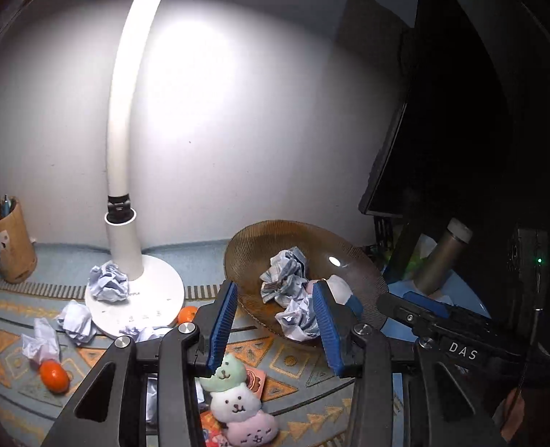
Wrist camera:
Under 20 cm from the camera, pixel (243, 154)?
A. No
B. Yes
A
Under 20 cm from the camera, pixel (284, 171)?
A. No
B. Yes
A
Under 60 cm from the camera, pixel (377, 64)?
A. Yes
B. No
A
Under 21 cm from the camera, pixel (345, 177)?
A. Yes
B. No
B
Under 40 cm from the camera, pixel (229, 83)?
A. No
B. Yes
B
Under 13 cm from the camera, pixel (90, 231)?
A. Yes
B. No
B
